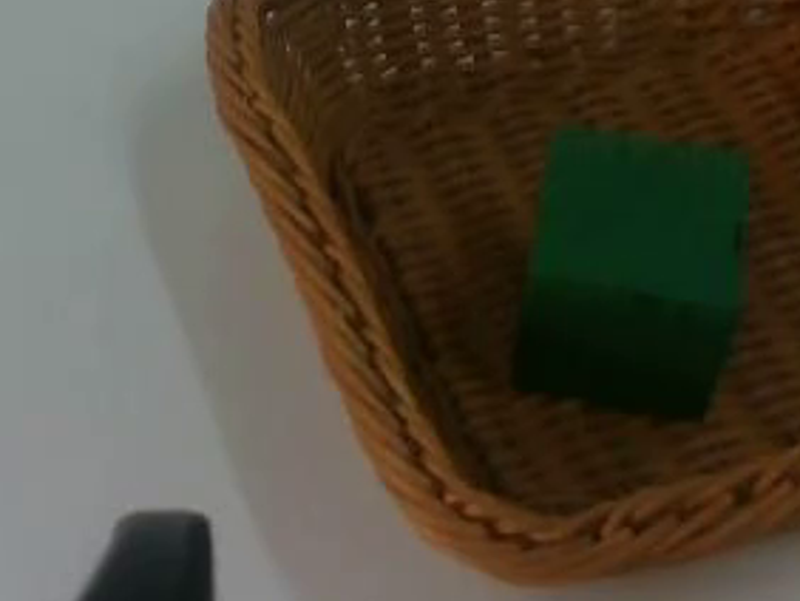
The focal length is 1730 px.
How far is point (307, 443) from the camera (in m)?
0.442
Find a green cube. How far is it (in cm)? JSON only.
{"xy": [631, 316], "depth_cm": 40.3}
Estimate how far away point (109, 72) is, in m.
0.526
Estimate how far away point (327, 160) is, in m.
0.482
